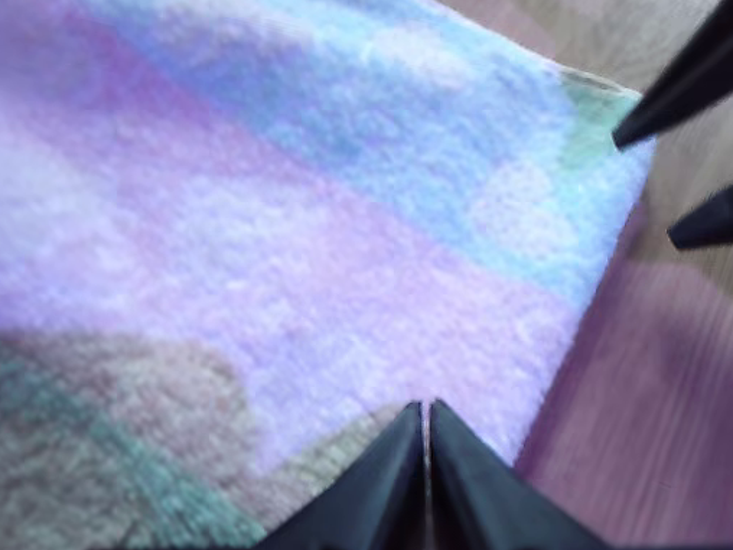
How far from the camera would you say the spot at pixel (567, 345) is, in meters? 0.155
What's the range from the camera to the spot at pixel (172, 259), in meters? 0.144
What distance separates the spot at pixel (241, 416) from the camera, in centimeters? 13.1
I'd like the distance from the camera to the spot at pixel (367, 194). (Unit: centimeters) 16.4
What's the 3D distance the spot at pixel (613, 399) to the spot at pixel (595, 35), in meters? 0.137
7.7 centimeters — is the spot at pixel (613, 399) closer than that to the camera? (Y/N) N
